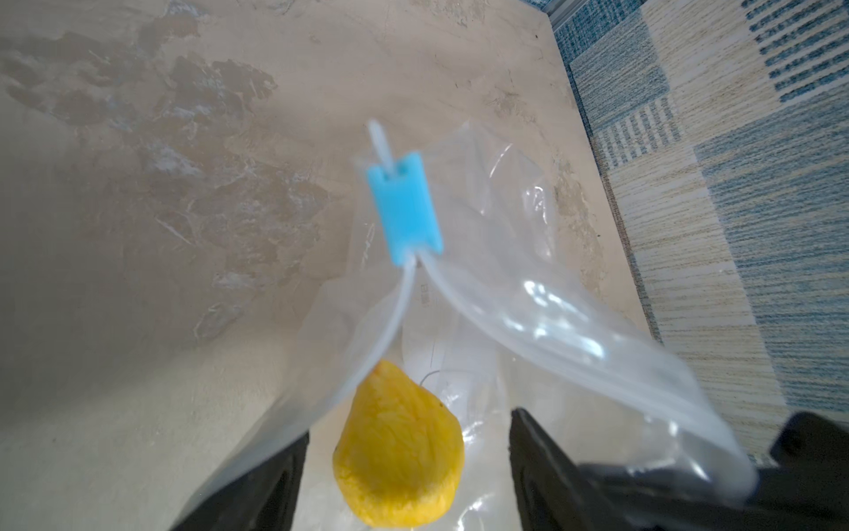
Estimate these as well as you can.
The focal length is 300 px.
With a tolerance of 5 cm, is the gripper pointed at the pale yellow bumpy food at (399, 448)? yes
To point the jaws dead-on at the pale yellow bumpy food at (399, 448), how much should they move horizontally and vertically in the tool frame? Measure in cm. Move the gripper 0.2 cm to the left and 2.6 cm down.
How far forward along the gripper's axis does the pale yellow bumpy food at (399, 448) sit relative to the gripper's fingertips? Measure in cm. Roughly 1.0 cm ahead of the tips.
